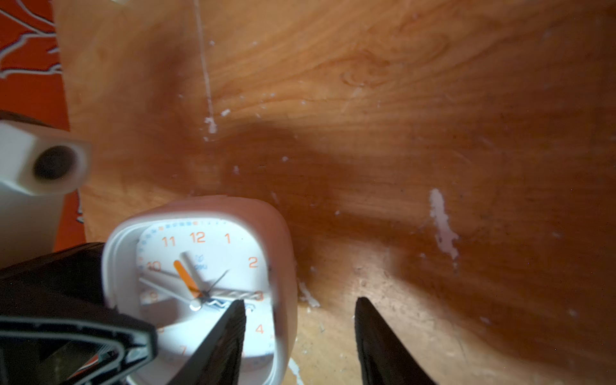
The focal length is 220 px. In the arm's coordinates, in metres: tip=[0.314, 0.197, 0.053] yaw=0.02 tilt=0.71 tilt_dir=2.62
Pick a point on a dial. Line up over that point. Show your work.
Dial: pixel (213, 253)
Spot straight below the gripper: (344, 273)
Offset right in the picture ≈ -0.053 m
Offset up in the picture ≈ 0.015 m
Picture right, in the arm's axes = (cos(yaw), sin(yaw)) = (cos(0.02), sin(0.02)) = (1.000, 0.020)
Picture up, in the arm's axes = (-sin(yaw), cos(yaw)) = (-0.020, 1.000)
Move = offset right × picture right + offset up × picture up = -0.053 × (1.000, 0.020) + 0.015 × (-0.020, 1.000) = (-0.053, 0.014) m
Target = tip + move = (0.314, 0.197) + (-0.053, 0.014) = (0.261, 0.211) m
Distance to move = √((-0.053)² + 0.014²) = 0.055 m
Lined up to begin with (within 0.02 m)? 0.055 ≥ 0.02, so no
